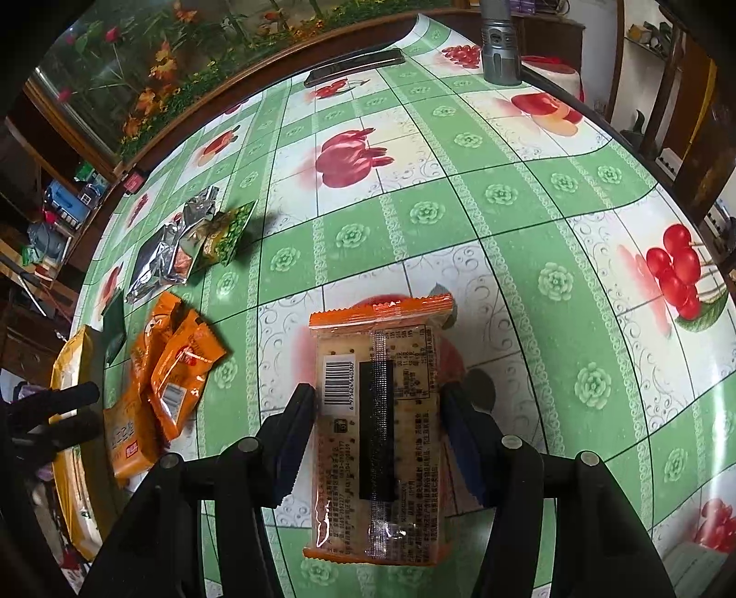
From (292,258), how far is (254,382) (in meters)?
0.085

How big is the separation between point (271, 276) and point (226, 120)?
0.454 meters

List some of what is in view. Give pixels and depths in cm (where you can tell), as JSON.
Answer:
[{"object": "orange-edged cracker packet", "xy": [379, 428], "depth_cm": 10.4}, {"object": "grey cylinder", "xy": [501, 46]}, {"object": "orange bags", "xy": [175, 364], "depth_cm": 15.0}, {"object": "dark phone", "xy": [354, 69]}]

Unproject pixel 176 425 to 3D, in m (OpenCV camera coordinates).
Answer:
(-0.131, 0.072, 0.143)

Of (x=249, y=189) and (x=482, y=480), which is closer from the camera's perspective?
(x=482, y=480)

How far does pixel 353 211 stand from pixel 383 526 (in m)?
0.181

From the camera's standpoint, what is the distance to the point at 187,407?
15.3cm

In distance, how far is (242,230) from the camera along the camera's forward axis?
6.97 inches

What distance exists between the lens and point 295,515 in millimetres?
118

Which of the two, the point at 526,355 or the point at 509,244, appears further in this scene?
the point at 509,244

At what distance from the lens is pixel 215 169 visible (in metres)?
0.288

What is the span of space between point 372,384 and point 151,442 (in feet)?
0.622

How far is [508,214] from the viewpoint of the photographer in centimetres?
15.1

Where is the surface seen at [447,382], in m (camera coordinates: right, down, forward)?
(0.030, 0.028, 0.114)

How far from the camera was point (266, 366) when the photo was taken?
156 mm

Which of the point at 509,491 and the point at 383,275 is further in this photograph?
the point at 383,275

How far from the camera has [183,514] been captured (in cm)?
4.6

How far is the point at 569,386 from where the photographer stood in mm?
108
